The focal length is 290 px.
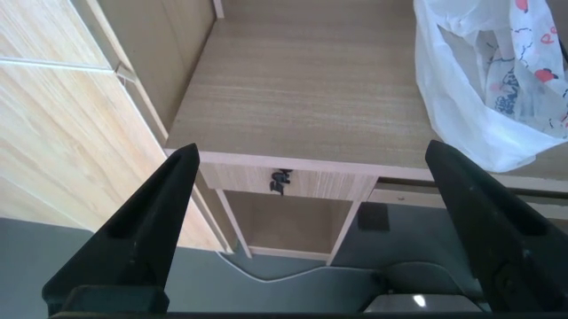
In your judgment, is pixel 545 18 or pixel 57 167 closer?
pixel 545 18

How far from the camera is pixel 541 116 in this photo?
0.41 metres

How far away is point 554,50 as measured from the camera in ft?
1.47

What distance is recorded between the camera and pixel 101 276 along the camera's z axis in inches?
2.80

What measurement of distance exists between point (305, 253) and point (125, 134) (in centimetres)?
70.3

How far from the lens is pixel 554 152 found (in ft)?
1.41

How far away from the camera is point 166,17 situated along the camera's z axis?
42.9 centimetres

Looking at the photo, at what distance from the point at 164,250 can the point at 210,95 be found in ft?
1.37

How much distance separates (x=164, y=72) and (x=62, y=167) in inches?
13.08

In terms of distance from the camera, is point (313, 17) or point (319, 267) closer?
point (313, 17)

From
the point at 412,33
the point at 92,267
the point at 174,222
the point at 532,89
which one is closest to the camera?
the point at 92,267

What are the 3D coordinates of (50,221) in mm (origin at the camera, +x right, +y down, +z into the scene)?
(-786, 184, 980)

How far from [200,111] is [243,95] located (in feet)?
0.24

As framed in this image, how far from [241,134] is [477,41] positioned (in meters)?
0.47

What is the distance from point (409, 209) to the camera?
116.8 cm

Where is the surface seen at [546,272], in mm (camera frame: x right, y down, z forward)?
(63, 26, 71)

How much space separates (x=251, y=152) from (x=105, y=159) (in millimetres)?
306

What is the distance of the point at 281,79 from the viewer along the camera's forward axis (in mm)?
504

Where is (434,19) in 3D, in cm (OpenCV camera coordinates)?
(21.5, -21.2, 42.1)

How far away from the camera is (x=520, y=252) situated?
78 mm

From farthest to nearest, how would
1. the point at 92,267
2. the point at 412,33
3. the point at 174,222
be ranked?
the point at 412,33
the point at 174,222
the point at 92,267

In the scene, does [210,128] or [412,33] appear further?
[412,33]

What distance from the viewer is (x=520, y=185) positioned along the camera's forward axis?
1.377 ft
